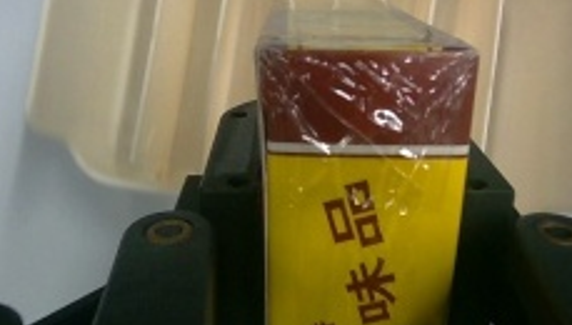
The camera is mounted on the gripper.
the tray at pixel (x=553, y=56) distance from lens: 261 millimeters
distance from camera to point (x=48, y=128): 229 millimeters
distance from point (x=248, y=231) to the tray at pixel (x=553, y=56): 236 millimeters
